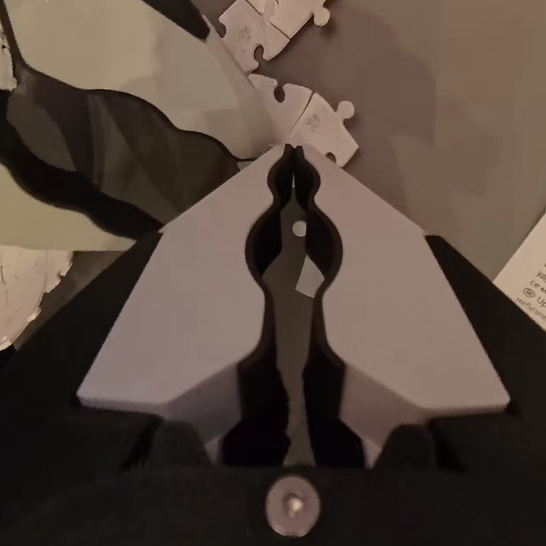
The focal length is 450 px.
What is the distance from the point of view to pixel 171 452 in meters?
0.063

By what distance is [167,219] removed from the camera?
0.193 m

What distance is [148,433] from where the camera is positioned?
0.066m

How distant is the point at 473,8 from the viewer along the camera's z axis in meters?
0.112

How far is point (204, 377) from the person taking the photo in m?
0.071

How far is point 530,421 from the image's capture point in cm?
6.5
